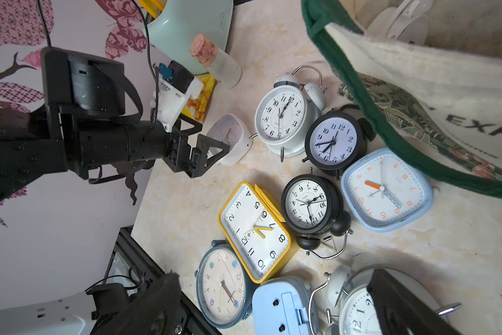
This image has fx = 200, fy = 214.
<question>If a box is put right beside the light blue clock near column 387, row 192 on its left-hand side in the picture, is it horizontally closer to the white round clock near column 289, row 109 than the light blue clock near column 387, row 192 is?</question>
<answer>yes</answer>
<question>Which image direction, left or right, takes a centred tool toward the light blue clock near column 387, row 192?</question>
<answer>right</answer>
